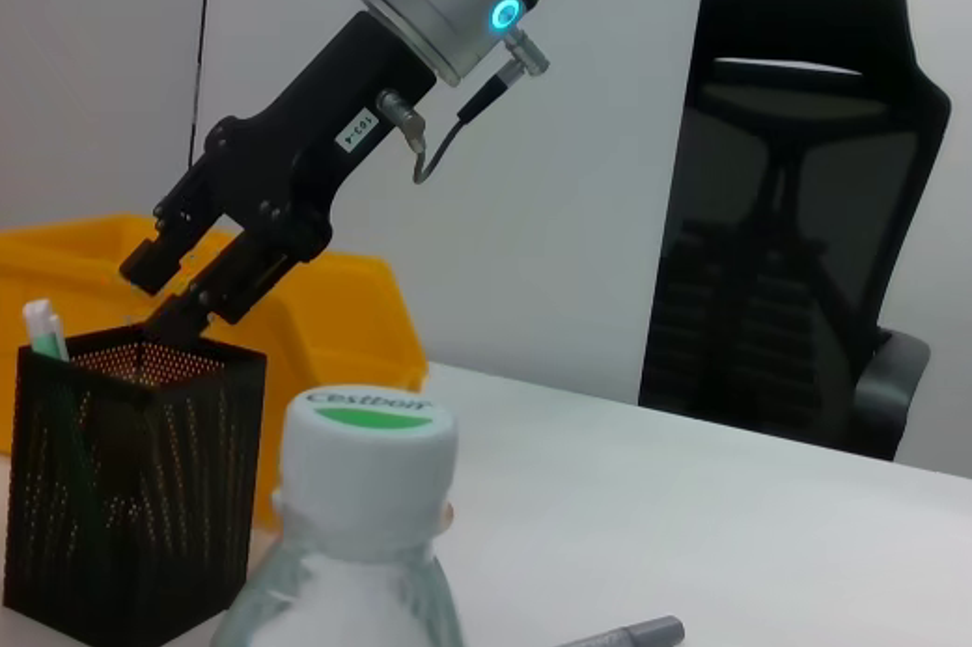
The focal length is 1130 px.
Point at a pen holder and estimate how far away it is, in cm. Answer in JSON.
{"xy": [133, 508], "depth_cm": 43.0}
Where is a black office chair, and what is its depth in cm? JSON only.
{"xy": [795, 191], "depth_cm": 175.9}
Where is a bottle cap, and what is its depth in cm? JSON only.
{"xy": [362, 431], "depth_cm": 19.2}
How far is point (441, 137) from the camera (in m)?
0.928
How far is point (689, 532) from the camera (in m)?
0.631
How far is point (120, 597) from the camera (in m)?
0.437
